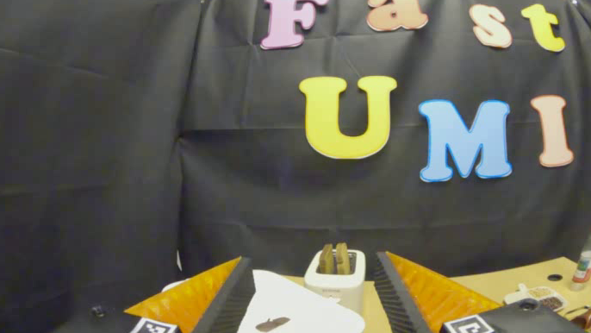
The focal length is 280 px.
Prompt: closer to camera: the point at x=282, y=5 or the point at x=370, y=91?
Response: the point at x=370, y=91

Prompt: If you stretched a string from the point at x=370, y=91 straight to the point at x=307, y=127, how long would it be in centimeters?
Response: 26.6 centimetres

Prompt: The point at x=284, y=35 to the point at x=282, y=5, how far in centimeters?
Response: 20.7 centimetres

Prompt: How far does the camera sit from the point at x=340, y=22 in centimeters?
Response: 95.8 centimetres

